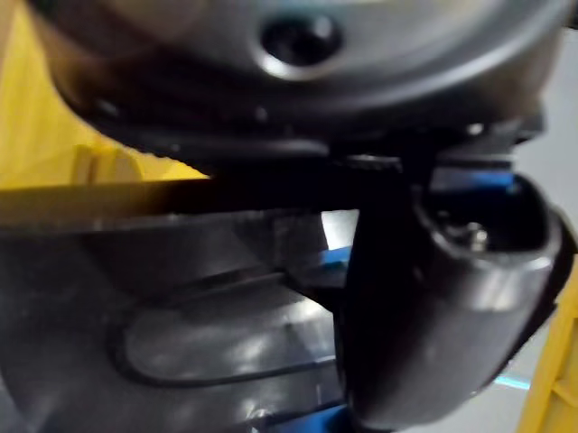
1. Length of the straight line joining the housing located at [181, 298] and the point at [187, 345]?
2.1 cm
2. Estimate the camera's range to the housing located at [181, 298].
8.0 cm
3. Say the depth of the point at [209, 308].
8.4 cm
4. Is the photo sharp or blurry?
Somewhat blurry
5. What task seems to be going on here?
It isn't clear from this close view of black parts, so the task can't be told.
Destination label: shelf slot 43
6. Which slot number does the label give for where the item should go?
Slot 43
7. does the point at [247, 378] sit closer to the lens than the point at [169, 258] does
nope
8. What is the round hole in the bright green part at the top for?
The part at the top with the round hole is black, not bright green.
